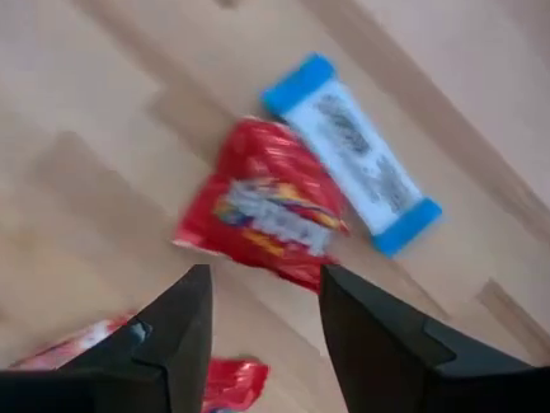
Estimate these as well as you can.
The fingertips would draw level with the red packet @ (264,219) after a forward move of 2.7 inches.
